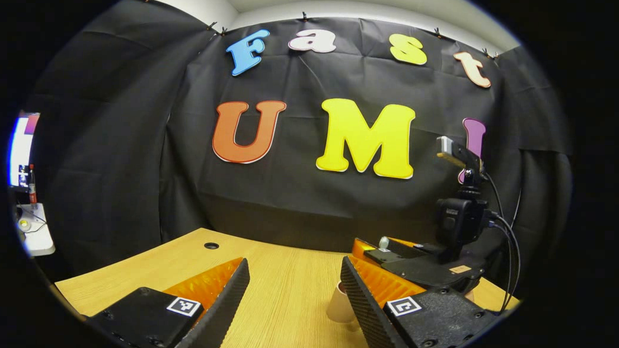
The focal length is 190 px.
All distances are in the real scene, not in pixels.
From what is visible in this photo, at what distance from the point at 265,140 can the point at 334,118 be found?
26.3cm

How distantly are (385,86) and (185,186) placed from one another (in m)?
0.914

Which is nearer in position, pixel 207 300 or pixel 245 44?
pixel 207 300

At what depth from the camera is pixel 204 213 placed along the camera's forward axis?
2.107 ft

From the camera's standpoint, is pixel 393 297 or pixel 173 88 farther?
pixel 173 88

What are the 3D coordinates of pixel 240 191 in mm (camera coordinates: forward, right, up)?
(634, -243, -67)

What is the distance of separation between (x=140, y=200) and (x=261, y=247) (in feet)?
1.813

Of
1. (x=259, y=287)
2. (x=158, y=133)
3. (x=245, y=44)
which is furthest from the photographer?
(x=245, y=44)

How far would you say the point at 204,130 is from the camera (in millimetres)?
662

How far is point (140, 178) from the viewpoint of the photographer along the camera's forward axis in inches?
21.09

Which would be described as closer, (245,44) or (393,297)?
(393,297)

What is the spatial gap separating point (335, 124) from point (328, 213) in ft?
1.141

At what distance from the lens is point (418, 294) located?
2.52 inches

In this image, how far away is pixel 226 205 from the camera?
0.631m

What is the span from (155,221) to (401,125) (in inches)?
42.28

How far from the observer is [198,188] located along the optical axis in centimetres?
63.4

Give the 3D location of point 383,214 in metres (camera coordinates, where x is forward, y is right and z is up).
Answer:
(0.600, 0.256, -0.153)

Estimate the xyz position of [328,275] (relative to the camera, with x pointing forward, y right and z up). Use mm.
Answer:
(461, 58, -322)

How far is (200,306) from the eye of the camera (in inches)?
2.16

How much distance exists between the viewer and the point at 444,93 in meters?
0.585

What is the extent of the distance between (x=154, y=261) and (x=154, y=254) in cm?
4.4

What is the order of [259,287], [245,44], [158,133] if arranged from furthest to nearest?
[245,44] → [158,133] → [259,287]

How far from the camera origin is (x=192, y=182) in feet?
2.083
